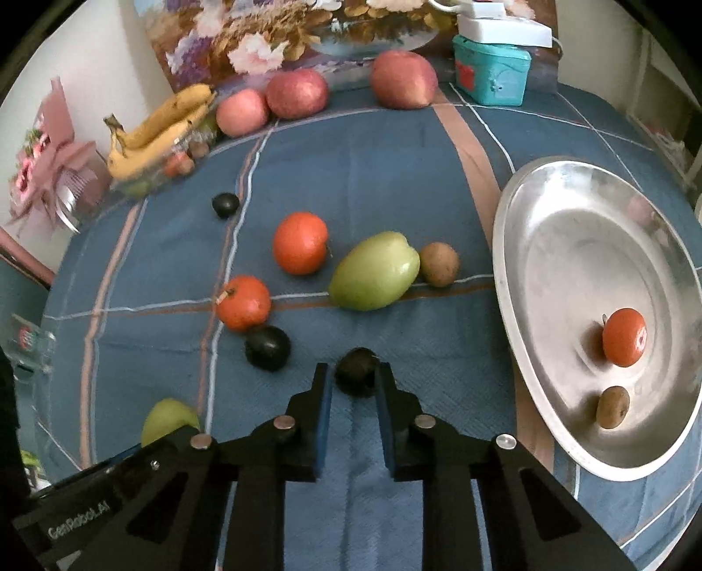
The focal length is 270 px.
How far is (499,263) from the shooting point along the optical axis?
4.84 inches

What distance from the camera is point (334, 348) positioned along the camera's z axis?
0.513 ft

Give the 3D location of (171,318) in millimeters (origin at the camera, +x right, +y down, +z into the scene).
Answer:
(-151, 14, 193)

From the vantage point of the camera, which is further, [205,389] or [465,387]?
[205,389]

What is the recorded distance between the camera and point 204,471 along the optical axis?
0.172 ft

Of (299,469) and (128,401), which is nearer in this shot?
(299,469)

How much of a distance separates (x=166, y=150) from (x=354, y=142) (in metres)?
0.237

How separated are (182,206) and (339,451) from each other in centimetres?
29.4

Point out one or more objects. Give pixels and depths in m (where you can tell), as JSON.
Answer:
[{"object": "blue plaid tablecloth", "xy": [377, 153], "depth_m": 0.210}, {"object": "floral painting", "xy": [281, 35]}, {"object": "pale wall", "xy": [131, 53]}]

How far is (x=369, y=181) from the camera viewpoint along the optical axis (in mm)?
199

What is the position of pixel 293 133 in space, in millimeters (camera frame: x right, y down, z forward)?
(-63, -188, 255)

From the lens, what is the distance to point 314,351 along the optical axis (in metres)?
0.158

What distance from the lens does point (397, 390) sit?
0.099 metres

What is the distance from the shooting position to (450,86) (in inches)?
10.10

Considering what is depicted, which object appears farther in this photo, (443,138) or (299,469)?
(443,138)

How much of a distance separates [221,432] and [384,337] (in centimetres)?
12.4

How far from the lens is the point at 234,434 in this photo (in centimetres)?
14.7

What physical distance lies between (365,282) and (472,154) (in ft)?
0.512
